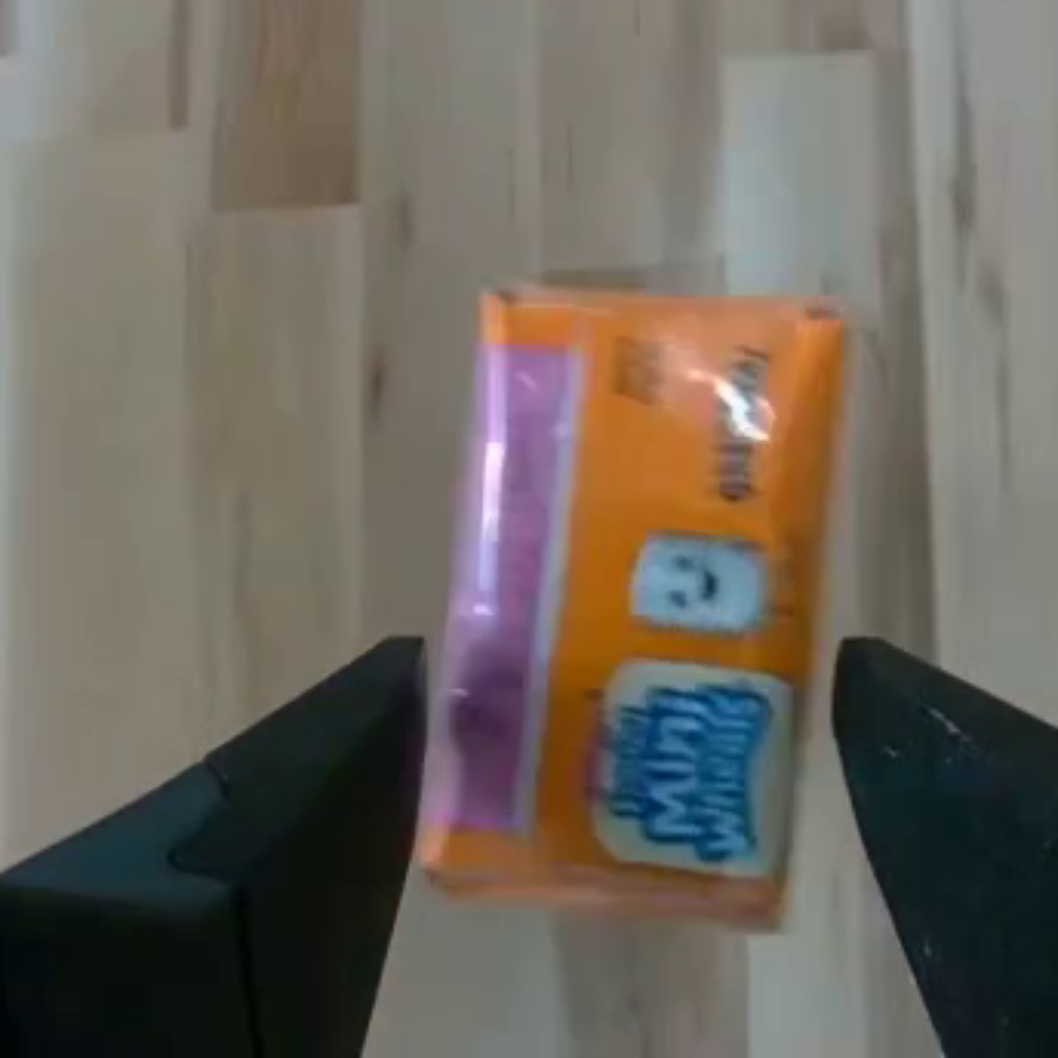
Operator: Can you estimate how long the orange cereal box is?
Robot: ~6.9 centimetres
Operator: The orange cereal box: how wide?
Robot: ~4.0 centimetres
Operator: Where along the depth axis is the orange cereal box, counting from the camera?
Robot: ~10.8 centimetres
